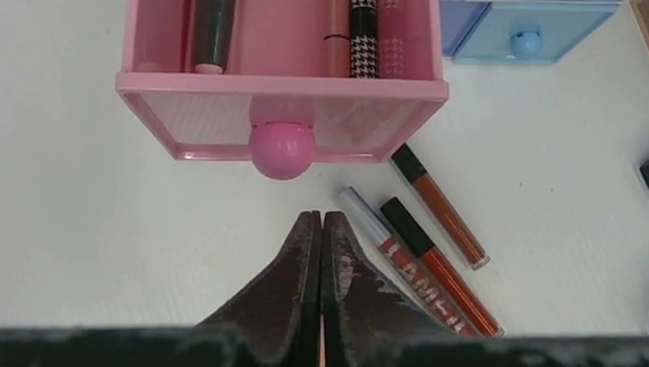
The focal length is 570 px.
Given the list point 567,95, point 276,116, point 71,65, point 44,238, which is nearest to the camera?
point 276,116

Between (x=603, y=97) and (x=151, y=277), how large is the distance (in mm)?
319

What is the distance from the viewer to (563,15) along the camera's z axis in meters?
0.321

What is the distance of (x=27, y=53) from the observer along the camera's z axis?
0.361 m

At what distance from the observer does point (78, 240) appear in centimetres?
34.0

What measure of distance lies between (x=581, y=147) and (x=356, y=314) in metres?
0.342

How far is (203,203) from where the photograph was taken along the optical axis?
1.148 ft

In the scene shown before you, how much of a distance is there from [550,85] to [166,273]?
279 millimetres

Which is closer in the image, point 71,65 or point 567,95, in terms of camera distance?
point 71,65

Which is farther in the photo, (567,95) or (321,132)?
(567,95)

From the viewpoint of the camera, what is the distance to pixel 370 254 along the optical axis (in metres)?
0.349

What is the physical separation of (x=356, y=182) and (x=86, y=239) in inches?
6.53

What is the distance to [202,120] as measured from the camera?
0.145 m

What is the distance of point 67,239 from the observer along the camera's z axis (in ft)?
1.114

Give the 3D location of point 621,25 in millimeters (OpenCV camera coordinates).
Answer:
(214, -113, 399)

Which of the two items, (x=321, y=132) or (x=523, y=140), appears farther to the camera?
(x=523, y=140)

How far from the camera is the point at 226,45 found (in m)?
0.174

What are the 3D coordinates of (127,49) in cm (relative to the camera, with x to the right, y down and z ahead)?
(-4.5, -3.1, 12.9)

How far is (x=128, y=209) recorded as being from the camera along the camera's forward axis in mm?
346

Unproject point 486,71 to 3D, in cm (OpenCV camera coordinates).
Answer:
(11.0, -7.6, 38.4)

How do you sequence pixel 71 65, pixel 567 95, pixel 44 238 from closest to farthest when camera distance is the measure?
pixel 44 238 → pixel 71 65 → pixel 567 95

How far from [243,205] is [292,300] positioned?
0.267m

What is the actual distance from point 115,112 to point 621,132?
33.5 cm
